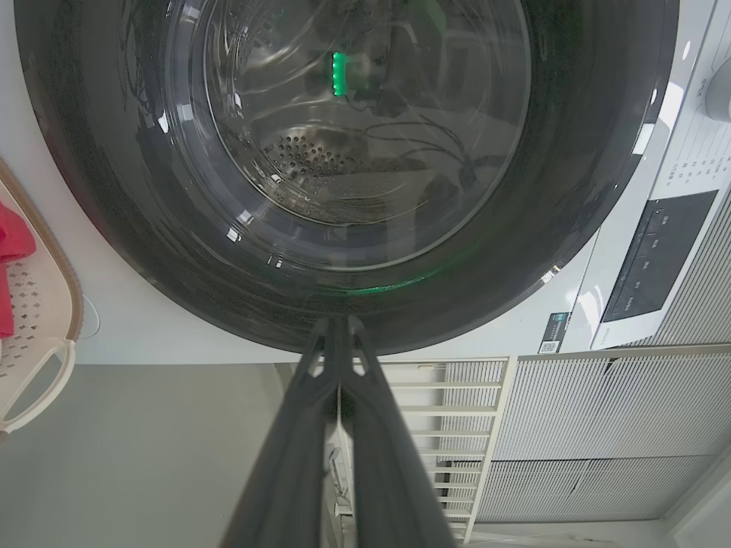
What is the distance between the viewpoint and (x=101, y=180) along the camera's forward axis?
0.974 ft

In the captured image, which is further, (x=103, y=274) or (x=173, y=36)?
(x=103, y=274)

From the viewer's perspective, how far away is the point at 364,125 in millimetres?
340

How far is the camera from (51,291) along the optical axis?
1.241 ft

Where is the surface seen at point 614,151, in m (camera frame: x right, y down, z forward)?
(0.186, -0.093, 0.288)

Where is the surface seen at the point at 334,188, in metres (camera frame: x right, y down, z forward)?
(-0.032, -0.086, 0.370)

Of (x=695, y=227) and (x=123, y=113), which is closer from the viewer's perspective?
(x=123, y=113)

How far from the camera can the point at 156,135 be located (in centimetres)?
29.8

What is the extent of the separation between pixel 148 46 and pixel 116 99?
48 mm

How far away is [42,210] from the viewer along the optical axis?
0.35 metres

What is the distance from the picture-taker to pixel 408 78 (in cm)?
31.2

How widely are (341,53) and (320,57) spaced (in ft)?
0.06

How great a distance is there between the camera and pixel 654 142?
1.092 feet

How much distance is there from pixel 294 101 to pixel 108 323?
0.35 meters

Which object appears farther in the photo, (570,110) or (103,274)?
(103,274)

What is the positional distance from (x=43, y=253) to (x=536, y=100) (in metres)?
0.50

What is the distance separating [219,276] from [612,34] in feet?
1.20

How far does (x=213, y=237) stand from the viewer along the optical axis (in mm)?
350

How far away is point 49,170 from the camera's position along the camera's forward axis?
0.33 meters

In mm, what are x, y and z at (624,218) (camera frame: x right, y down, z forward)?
(249, -54, 375)

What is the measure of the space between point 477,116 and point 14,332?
1.674 ft
